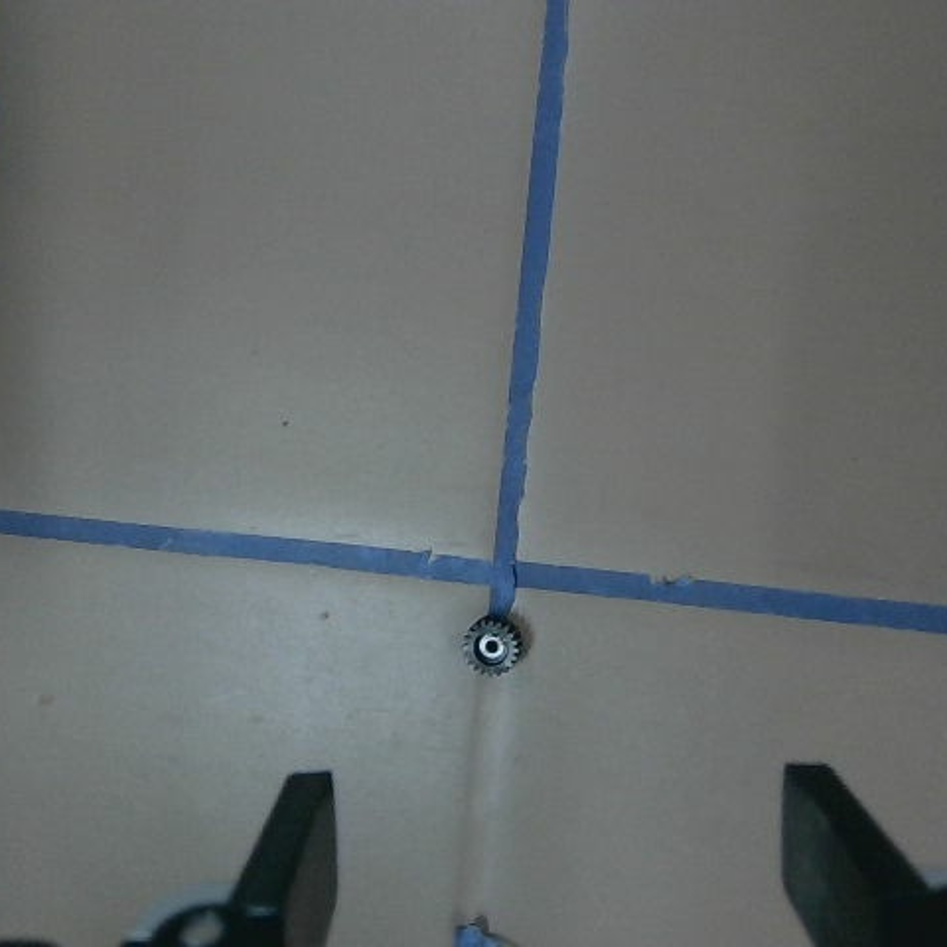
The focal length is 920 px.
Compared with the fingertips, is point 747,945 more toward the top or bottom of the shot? Point 747,945 is closer to the bottom edge than the fingertips.
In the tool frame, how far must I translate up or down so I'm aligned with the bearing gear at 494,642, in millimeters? The gripper should go 27 mm down.
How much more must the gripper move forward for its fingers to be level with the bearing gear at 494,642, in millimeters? That'd be 186 mm.
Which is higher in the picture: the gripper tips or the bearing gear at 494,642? In the picture, the bearing gear at 494,642 appears higher than the gripper tips.
